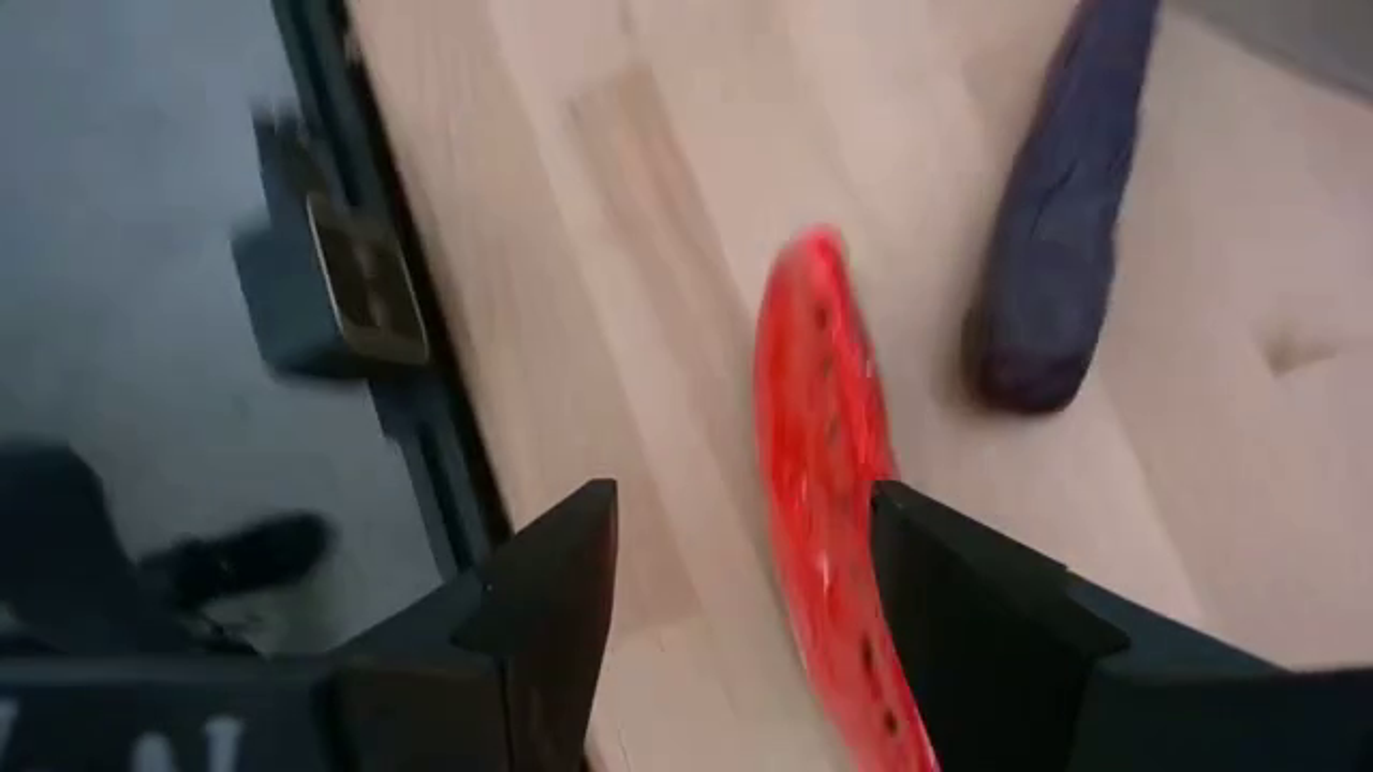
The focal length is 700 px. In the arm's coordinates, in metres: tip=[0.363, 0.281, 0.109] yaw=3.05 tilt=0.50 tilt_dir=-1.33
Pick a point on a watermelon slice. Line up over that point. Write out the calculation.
Watermelon slice: pixel (822, 483)
Where the gripper would land: (776, 487)
Offset right in the image ≈ 0.012 m
Offset up in the image ≈ 0.001 m
Image right, in the arm's axes = (cos(yaw), sin(yaw)) = (cos(3.05), sin(3.05)) = (-0.996, 0.091)
Image up, in the arm's axes = (-sin(yaw), cos(yaw)) = (-0.091, -0.996)
Move = offset right * image right + offset up * image up = 0.012 * (-0.996, 0.091) + 0.001 * (-0.091, -0.996) = (-0.012, 0.000) m
New position = tip + move = (0.363, 0.281) + (-0.012, 0.000) = (0.351, 0.281) m
Distance to move = sqrt((-0.012)^2 + 0.000^2) = 0.012 m
Lined up before moving (within 0.02 m)? 0.012 < 0.02, so yes
